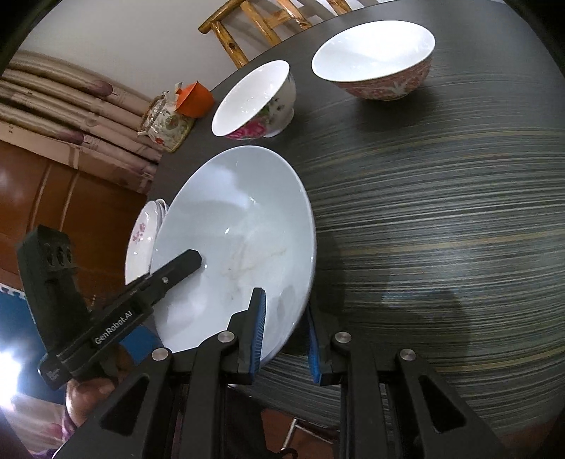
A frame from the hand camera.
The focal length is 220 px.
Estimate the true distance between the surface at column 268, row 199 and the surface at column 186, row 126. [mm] 429
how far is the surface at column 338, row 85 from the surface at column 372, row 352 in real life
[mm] 175
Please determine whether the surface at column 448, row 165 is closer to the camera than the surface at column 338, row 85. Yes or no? yes
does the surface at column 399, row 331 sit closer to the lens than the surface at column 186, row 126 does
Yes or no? yes
